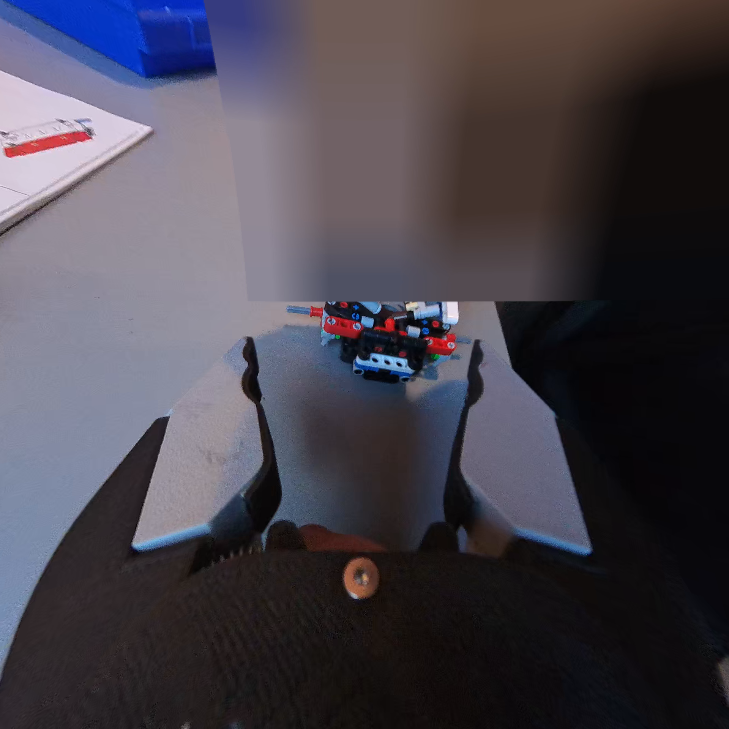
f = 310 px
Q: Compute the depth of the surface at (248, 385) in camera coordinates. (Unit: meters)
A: 0.102 meters
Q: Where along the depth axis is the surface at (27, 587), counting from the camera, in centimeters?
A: 11.2 centimeters
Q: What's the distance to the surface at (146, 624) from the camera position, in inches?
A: 1.8 inches
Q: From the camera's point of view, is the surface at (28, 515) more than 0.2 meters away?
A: no
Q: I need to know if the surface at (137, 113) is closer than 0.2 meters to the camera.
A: no
